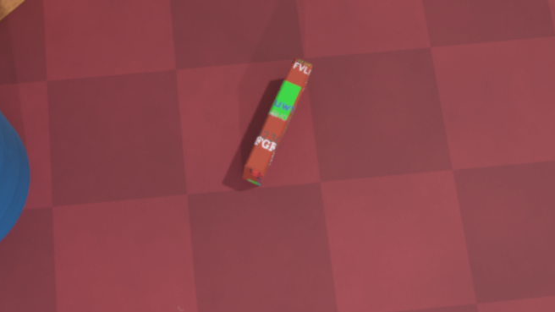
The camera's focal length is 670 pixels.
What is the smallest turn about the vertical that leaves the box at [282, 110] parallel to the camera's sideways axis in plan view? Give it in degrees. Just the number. 67
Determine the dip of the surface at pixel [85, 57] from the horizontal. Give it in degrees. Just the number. 0
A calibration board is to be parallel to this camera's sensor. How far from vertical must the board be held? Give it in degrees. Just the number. 72
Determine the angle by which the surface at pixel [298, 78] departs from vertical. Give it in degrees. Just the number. 90
